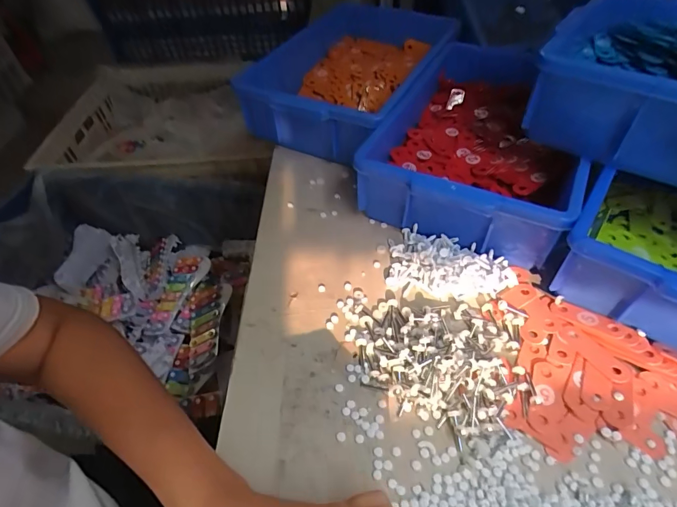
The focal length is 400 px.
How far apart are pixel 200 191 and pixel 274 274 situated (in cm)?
56.7

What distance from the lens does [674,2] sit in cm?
50.5

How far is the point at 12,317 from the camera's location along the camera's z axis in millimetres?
296

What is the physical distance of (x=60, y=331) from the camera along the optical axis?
13.91 inches

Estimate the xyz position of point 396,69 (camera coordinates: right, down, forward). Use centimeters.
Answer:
(10.6, -33.4, 73.3)

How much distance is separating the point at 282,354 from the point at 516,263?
286 millimetres

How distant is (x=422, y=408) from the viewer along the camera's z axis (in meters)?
0.365

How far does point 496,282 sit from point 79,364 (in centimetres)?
41.3

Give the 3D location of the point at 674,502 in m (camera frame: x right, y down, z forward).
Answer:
(0.261, 0.194, 0.313)

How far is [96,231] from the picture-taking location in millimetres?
1145

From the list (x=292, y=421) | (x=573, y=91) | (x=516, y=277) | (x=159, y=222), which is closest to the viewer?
(x=292, y=421)

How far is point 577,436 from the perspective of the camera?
346 millimetres

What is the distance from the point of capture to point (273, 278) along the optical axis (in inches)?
18.51

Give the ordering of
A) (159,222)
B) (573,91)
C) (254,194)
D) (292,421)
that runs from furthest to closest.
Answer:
1. (159,222)
2. (254,194)
3. (573,91)
4. (292,421)

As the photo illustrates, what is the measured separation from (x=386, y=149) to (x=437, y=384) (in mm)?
295

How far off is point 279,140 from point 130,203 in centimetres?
61.5

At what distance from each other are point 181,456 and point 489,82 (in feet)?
2.134

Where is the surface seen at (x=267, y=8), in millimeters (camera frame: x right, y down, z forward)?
(-178, -617, 1013)

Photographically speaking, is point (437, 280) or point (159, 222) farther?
point (159, 222)

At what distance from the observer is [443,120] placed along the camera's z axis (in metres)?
0.588

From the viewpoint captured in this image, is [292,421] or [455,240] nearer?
[292,421]

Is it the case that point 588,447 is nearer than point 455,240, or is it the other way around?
point 588,447

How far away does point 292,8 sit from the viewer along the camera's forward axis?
2.917 ft
